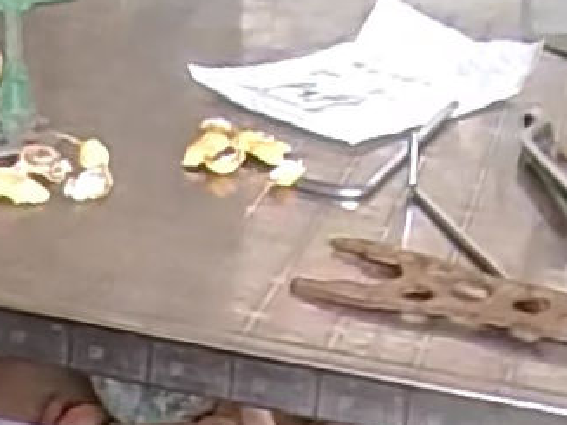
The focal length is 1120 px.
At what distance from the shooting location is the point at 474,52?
658 millimetres

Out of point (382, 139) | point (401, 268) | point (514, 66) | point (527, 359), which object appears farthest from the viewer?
point (514, 66)

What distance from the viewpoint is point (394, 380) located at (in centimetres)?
37.8

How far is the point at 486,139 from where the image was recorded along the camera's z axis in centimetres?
57.7

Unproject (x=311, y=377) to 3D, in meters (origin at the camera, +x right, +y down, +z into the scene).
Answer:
(0.009, 0.056, 0.380)

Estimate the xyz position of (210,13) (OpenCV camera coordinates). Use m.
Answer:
(-0.054, -0.147, 0.827)

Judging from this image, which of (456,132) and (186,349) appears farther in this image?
(456,132)

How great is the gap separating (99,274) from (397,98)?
247 millimetres

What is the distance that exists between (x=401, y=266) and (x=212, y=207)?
0.342ft

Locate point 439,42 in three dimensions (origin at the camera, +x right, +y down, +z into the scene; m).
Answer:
(0.092, -0.100, 0.664)

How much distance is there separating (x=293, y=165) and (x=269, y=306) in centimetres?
12.6

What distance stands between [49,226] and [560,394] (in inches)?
8.86

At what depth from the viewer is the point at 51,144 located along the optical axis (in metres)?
0.523

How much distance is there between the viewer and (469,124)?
610mm

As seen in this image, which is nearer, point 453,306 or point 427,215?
point 453,306

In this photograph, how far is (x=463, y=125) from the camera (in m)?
0.608

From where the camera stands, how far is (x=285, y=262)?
0.450m

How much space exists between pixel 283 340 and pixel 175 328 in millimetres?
39

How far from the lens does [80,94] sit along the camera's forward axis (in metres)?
0.663

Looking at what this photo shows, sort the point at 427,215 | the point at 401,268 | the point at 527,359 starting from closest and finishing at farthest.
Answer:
the point at 527,359
the point at 401,268
the point at 427,215

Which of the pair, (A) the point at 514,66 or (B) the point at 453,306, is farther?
(A) the point at 514,66

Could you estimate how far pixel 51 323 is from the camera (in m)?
0.401

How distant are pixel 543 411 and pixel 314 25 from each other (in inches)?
19.72
